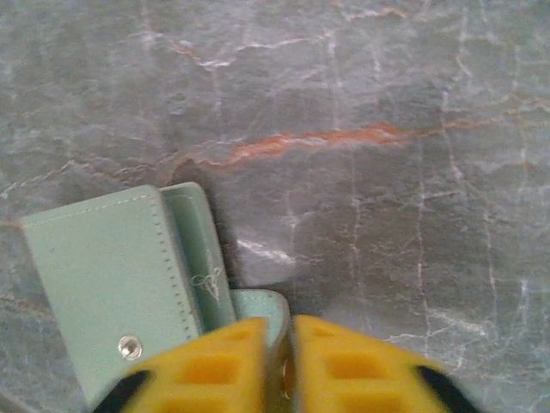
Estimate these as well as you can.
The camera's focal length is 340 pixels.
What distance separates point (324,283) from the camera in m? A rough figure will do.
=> roughly 0.11 m
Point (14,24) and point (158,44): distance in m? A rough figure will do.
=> roughly 0.07 m
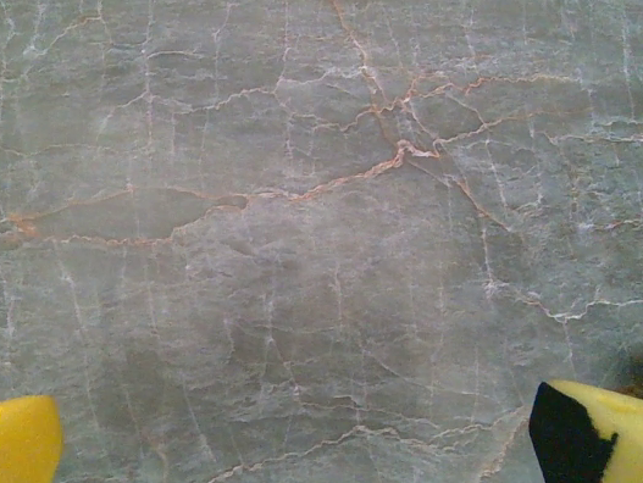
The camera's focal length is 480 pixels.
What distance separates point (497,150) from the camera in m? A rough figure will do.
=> roughly 0.17 m
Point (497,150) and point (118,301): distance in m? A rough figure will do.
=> roughly 0.13 m
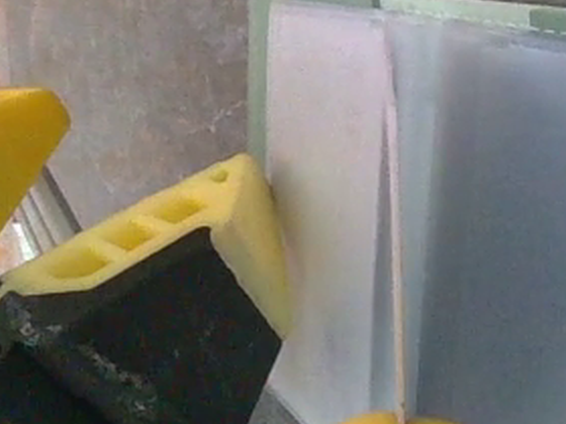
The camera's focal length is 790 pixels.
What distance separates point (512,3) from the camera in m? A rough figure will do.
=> roughly 0.12 m
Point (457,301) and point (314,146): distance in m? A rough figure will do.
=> roughly 0.06 m
